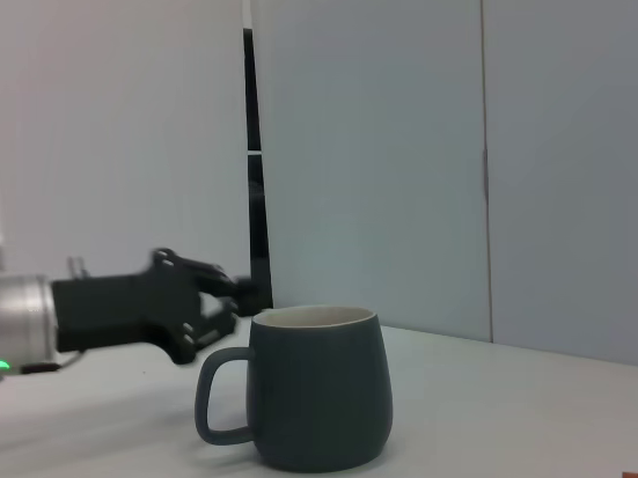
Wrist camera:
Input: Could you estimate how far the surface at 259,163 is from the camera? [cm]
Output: It's 103.3 centimetres away.
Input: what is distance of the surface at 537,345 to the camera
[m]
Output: 0.687 metres.
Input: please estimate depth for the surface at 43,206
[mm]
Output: I'd say 800 millimetres.
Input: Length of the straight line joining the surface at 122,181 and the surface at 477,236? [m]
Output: ~0.435 metres
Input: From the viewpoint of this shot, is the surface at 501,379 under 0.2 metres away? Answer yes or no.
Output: no
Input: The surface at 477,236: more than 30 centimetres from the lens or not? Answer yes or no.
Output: yes
